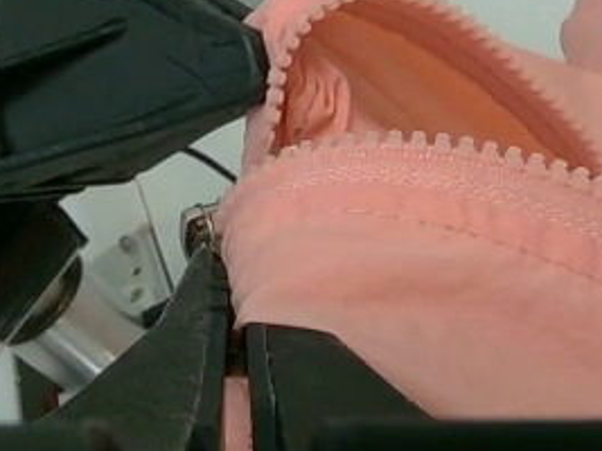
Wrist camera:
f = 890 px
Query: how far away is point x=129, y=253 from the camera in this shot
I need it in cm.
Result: 60.1 centimeters
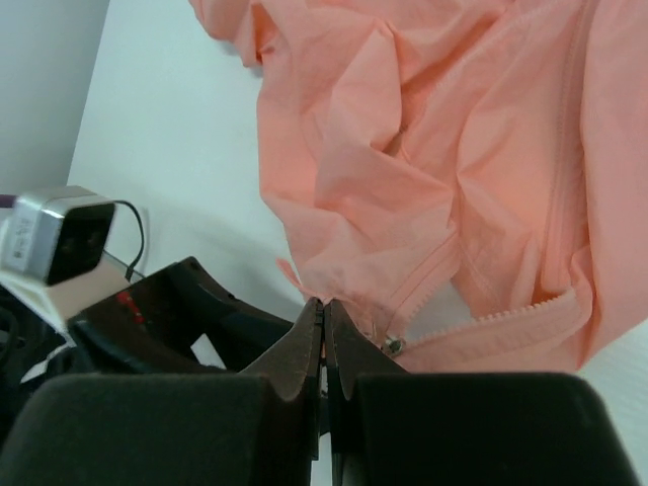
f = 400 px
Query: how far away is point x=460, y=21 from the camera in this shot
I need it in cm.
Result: 25.2 centimeters
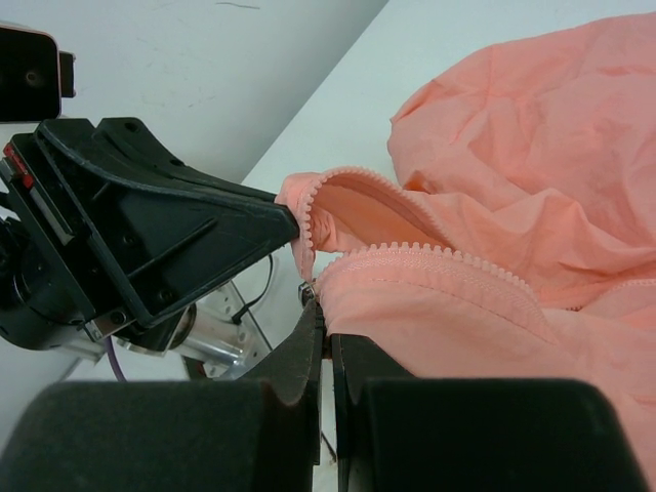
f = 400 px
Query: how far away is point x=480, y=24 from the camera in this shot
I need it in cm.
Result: 52.3 centimeters
